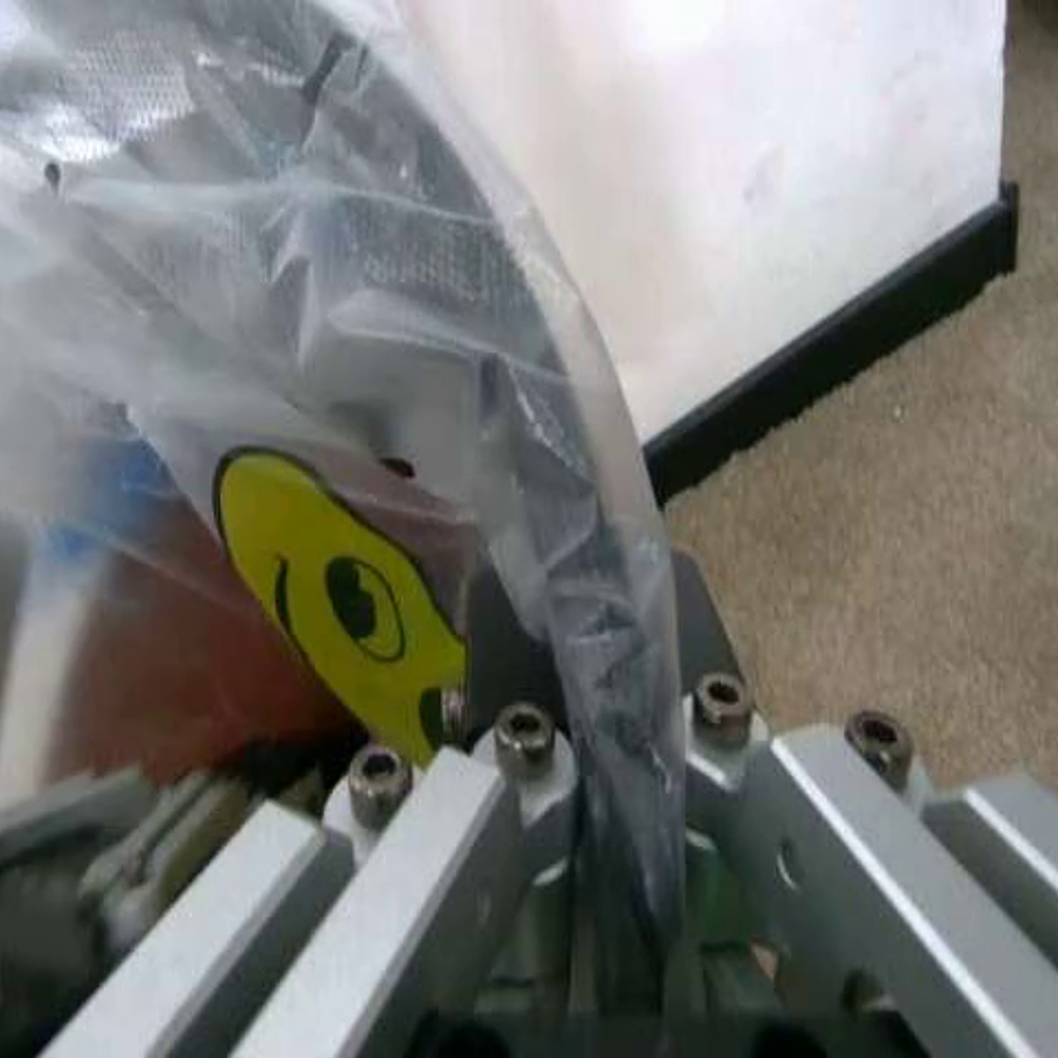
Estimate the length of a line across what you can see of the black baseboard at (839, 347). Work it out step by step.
Real span ≈ 4.5 cm
Edges: (822, 322), (857, 371)
Apparent span = √((857 − 822)² + (371 − 322)²) = 60 px
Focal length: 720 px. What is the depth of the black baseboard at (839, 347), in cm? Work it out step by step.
Depth = focal length × real span / apparent span = 720 × 4.5 / 60 = 54.0 cm
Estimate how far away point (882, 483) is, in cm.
50.0
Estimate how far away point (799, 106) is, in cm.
45.2
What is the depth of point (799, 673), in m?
0.46
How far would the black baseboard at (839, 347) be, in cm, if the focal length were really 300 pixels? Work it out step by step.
Depth = focal length × real span / apparent span = 300 × 4.5 / 60 = 22.5 cm
